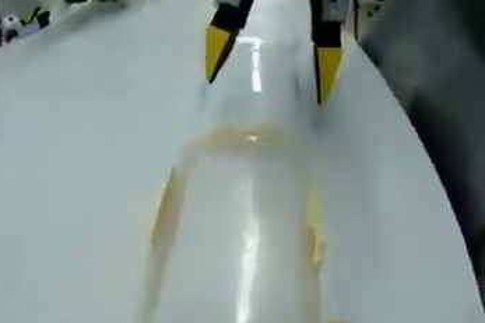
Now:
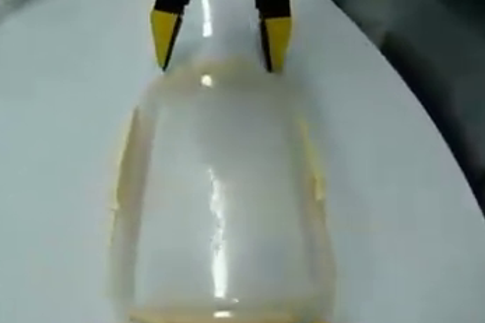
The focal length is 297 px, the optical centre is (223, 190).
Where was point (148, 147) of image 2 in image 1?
[182, 199]
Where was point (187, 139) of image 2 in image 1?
[216, 195]
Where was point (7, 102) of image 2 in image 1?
[60, 133]
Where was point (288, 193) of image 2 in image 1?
[294, 253]
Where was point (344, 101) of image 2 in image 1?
[361, 168]
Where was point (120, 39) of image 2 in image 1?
[167, 86]
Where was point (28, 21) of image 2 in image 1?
[82, 49]
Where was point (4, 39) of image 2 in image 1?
[59, 65]
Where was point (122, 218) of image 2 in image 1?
[153, 258]
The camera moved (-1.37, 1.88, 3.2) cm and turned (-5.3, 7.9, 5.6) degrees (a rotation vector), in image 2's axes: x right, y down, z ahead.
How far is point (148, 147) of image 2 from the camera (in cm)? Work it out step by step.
Match in image 1: (182, 199)
Lens distortion: small
With the camera's turn undone = (182, 199) rotated by (5.3, -7.9, -5.6) degrees = (139, 177)
Disparity in y = 177 - 147 = 30 px
Pixels from centre = 177 - 190 = -13 px
Depth = (focal length * move down - pixels from centre * move ahead) / disparity = (297 * 1.88 - (-13) * 3.2) / 30 = (558.36 - (-41.6)) / 30 = 599.96 / 30 = 20.0 cm
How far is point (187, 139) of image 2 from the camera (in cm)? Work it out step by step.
Match in image 1: (216, 195)
Lens distortion: small
With the camera's turn undone = (216, 195) rotated by (5.3, -7.9, -5.6) degrees = (174, 170)
Disparity in y = 170 - 139 = 31 px
Pixels from centre = 170 - 190 = -20 px
Depth = (focal length * move down - pixels from centre * move ahead) / disparity = (297 * 1.88 - (-20) * 3.2) / 31 = (558.36 - (-64)) / 31 = 622.36 / 31 = 20.1 cm
